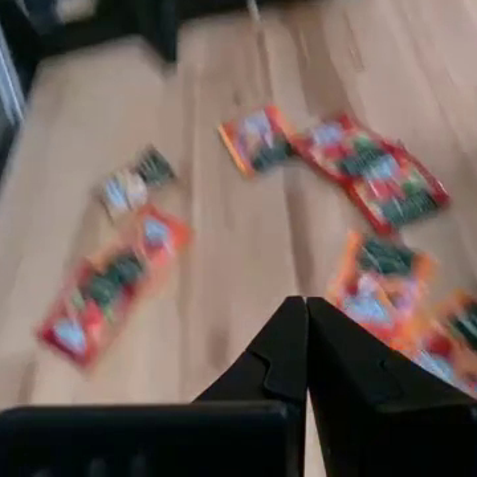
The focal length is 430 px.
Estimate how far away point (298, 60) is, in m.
0.477
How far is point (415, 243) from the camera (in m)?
0.335
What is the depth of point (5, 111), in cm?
54.0
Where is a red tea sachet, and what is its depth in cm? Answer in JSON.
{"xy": [113, 277], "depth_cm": 37.5}
